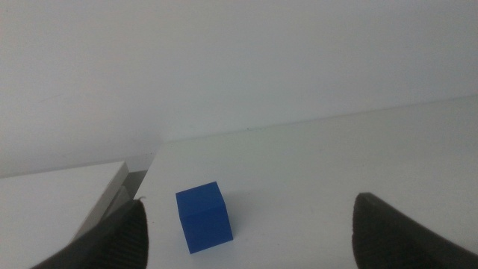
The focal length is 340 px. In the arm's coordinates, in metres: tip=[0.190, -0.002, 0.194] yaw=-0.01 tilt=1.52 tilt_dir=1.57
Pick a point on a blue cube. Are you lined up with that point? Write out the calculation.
Blue cube: pixel (203, 217)
Where the gripper would land, going straight down: below the image
Gap right in the image ≈ -0.065 m
Gap up in the image ≈ 0.193 m
Image right, in the arm's axes = (cos(yaw), sin(yaw)) = (cos(-0.01), sin(-0.01)) = (1.000, -0.010)
Image up, in the arm's axes = (-sin(yaw), cos(yaw)) = (0.010, 1.000)
Move = gap right × image right + gap up × image up = -0.065 × (1.000, -0.010) + 0.193 × (0.010, 1.000) = (-0.063, 0.194) m
New position = tip + move = (0.190, -0.002) + (-0.063, 0.194) = (0.127, 0.192) m
Length of the move = √((-0.063)² + 0.194²) = 0.204 m
Lined up (within 0.02 m)? 0.204 ≥ 0.02, so no
